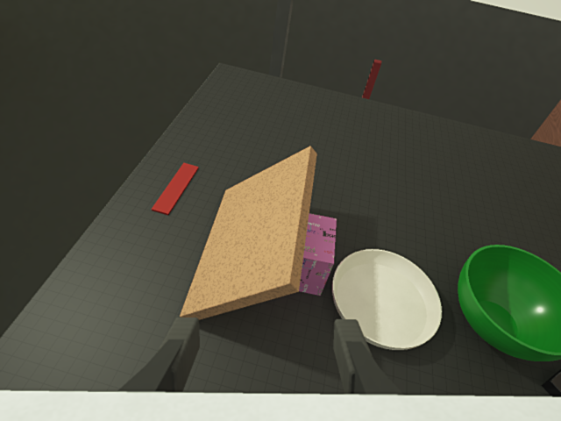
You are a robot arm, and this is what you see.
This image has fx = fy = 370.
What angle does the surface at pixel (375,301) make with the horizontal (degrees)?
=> 0 deg
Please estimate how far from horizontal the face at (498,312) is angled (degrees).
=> 0 deg
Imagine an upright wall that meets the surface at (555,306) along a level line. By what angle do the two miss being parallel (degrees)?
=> 26 deg
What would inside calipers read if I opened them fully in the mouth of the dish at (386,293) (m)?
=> 0.113 m
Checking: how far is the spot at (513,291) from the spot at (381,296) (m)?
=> 0.153 m
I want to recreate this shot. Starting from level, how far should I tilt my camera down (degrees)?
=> 47 deg
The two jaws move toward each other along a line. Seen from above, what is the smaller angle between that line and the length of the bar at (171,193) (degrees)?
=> 76 deg
